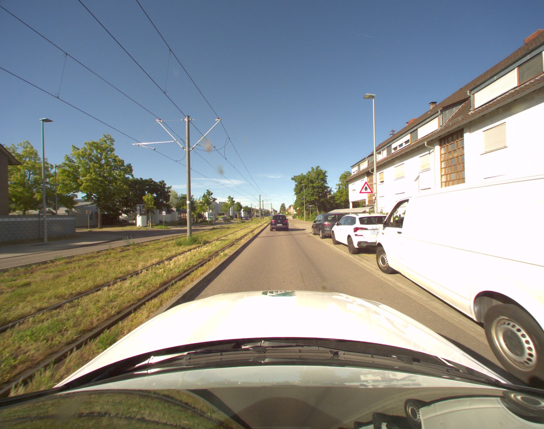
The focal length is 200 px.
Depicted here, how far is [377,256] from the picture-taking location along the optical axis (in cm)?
548

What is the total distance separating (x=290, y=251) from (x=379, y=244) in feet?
13.0

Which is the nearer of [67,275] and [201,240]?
[67,275]

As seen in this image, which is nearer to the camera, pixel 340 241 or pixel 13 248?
pixel 340 241

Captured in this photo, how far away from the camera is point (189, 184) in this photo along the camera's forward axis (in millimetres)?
11504

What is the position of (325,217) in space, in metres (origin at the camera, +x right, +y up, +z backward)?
(3.06, -0.29, -12.61)

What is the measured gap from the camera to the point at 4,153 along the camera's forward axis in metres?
17.2

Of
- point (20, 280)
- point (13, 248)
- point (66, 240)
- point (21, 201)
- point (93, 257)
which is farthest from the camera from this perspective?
point (21, 201)

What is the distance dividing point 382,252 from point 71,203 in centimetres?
5018

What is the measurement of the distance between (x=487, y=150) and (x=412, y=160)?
21.1ft

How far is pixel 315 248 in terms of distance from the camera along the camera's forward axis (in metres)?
9.44

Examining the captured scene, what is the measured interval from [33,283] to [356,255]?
9.38 m

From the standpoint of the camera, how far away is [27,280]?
5283 millimetres

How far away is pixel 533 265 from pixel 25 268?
1128cm

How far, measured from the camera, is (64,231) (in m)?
16.5

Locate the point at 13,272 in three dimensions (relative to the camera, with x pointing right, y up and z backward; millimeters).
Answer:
(-7926, -1759, -6142)

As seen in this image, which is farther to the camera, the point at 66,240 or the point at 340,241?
the point at 66,240

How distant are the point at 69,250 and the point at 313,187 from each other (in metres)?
41.7

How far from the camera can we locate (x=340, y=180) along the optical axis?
50639 millimetres

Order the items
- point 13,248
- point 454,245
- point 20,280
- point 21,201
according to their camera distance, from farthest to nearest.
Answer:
point 21,201
point 13,248
point 20,280
point 454,245

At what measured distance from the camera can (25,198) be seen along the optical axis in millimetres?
29975

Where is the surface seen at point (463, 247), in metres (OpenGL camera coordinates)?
(2.25, -0.41, -2.43)

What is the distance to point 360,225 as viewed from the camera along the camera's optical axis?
24.2 feet
